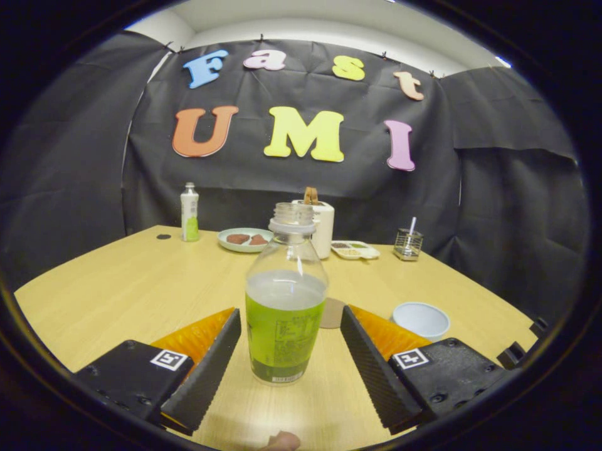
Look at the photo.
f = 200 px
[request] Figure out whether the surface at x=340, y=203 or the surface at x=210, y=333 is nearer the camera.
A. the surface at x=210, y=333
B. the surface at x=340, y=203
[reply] A. the surface at x=210, y=333
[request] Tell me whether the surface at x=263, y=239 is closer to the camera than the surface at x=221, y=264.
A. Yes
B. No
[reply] B. No
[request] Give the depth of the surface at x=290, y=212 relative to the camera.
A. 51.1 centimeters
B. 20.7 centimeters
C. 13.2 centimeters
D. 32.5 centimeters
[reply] C. 13.2 centimeters
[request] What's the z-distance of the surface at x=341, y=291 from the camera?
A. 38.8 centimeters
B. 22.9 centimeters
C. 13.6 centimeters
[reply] A. 38.8 centimeters
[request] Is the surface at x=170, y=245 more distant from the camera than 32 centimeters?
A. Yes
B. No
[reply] A. Yes
